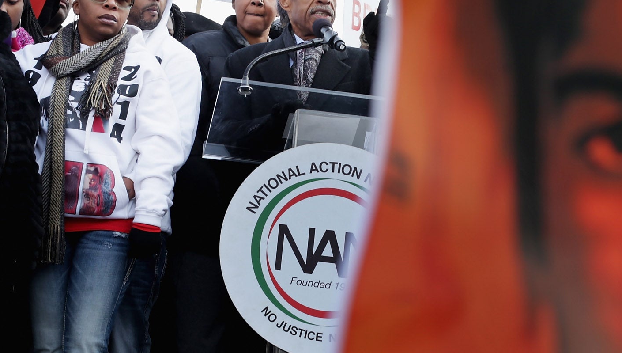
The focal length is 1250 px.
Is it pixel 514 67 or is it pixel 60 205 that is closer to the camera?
pixel 514 67

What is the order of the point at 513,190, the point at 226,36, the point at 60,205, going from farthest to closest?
the point at 226,36
the point at 60,205
the point at 513,190

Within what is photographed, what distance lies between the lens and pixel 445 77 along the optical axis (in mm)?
1382

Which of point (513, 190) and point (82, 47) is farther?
point (82, 47)

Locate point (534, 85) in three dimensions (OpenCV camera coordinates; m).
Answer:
(0.25, -0.10, 1.40)

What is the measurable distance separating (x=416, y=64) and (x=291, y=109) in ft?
8.89

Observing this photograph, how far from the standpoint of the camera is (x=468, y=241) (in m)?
1.35

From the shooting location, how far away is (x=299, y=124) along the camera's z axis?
3.99 m

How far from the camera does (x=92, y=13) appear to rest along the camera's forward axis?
4547mm

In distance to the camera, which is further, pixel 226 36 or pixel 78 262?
pixel 226 36

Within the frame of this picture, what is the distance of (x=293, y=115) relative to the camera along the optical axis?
4.02m

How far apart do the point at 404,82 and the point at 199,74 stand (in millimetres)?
3269

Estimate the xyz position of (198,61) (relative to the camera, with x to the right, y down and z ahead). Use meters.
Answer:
(-0.47, -0.48, 5.23)

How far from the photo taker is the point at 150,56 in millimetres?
4494

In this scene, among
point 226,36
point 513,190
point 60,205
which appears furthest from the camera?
point 226,36

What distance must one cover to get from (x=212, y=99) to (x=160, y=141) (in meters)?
0.74

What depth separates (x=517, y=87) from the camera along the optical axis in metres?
1.40

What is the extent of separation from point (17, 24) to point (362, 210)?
7.02 feet

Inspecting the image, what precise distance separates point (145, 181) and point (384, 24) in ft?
3.13

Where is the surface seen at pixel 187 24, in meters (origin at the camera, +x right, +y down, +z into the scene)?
(-0.63, -0.77, 6.36)

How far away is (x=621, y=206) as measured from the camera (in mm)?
1381

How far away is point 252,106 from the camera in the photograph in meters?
4.09

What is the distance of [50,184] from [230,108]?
0.66 metres
